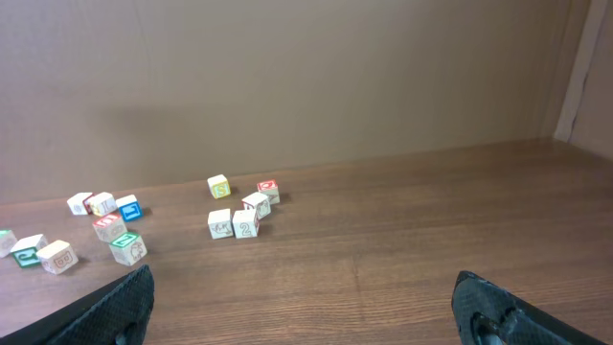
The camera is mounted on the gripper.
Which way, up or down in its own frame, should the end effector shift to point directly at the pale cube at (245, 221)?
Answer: Down.
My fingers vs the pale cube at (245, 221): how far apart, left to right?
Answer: Left 3.2 inches.
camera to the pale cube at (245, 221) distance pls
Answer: 17.0 inches.
